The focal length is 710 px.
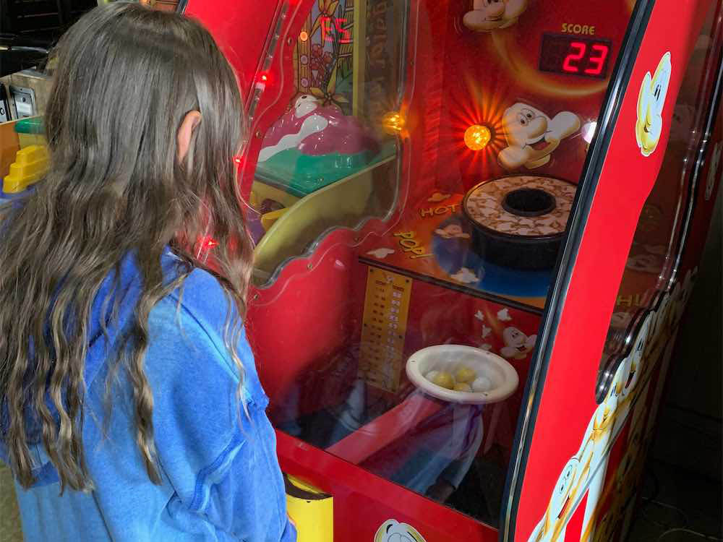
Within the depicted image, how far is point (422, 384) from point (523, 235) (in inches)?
14.6

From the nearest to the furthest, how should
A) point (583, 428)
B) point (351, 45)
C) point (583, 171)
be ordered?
point (583, 171), point (583, 428), point (351, 45)

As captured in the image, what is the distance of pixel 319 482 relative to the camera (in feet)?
4.12

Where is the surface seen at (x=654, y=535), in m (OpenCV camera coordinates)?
(0.89, 0.80, 2.16)

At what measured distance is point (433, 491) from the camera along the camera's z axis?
118cm

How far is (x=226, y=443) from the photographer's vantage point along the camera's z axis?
0.88 metres

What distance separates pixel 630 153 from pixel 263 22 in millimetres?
783

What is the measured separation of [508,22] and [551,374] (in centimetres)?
99

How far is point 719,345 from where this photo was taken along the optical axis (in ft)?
7.28

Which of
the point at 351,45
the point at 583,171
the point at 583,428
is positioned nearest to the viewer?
the point at 583,171

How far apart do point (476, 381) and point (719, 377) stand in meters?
1.28

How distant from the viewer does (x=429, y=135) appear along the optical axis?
5.65ft

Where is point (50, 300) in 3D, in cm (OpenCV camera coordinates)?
(-36, 3, 82)

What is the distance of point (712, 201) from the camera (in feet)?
5.98

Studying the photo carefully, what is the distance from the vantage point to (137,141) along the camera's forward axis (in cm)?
82

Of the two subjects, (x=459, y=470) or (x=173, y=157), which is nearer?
(x=173, y=157)

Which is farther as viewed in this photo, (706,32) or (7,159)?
(7,159)

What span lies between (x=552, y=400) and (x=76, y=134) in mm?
691

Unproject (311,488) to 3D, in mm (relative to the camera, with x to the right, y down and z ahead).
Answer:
(-90, 387, 1271)

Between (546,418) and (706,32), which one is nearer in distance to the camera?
(546,418)

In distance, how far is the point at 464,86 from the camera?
1694 millimetres

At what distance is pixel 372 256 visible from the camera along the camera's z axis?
5.09 ft

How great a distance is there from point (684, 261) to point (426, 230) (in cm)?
60
